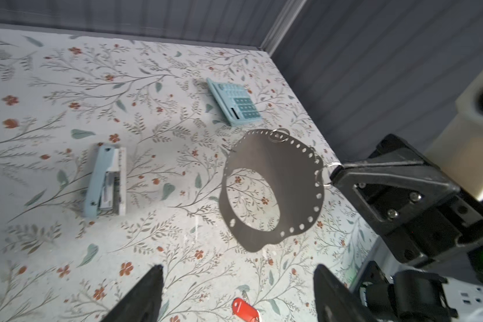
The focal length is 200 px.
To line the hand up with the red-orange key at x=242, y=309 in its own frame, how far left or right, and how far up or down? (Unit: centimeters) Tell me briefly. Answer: It's 1.0 cm right and 25.0 cm down.
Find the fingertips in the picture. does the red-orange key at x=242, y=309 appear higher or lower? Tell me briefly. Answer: The red-orange key at x=242, y=309 is lower in the picture.
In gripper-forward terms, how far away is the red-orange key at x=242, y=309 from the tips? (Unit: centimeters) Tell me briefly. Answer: 12.4 cm ahead.
